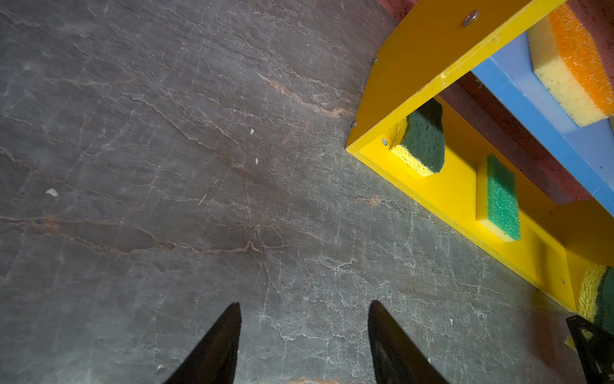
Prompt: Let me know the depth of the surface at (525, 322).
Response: about 32.2 cm

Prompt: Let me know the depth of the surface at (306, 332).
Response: about 18.4 cm

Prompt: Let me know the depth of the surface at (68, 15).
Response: about 17.1 cm

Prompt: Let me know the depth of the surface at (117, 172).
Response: about 15.7 cm

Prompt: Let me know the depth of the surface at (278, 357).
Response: about 17.0 cm

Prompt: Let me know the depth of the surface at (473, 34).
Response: about 14.4 cm

